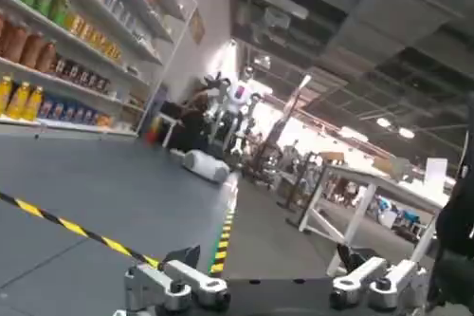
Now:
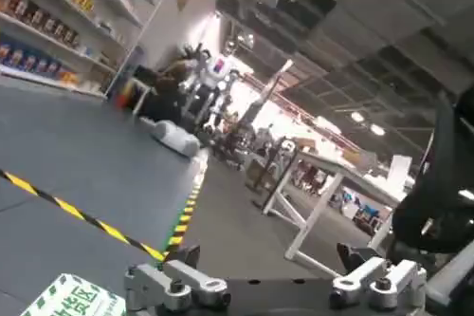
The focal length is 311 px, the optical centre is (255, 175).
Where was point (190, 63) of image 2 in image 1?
[211, 92]
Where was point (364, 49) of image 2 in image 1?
[381, 54]
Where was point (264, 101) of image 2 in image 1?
[286, 118]
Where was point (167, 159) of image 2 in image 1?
[198, 187]
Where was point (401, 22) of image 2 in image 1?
[416, 23]
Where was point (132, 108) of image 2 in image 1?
[161, 142]
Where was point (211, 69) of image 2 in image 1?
[233, 96]
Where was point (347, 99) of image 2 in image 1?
[371, 105]
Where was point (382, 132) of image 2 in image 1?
[412, 135]
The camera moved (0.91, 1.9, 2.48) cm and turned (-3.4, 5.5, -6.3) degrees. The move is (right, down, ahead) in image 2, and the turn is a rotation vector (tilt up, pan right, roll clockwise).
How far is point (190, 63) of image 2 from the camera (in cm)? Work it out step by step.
Match in image 1: (211, 92)
Lens distortion: small
With the camera's turn undone = (211, 92) rotated by (3.4, -5.5, 6.3) degrees = (190, 64)
Shift in y = 64 - 63 = 1 px, too small to triangulate
Depth ~ 509.6 cm
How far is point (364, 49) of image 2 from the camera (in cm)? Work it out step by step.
Match in image 1: (381, 54)
Lens distortion: small
With the camera's turn undone = (381, 54) rotated by (3.4, -5.5, 6.3) degrees = (363, 50)
Shift in x = 363 - 364 = -1 px, too small to triangulate
Depth ~ 515.1 cm
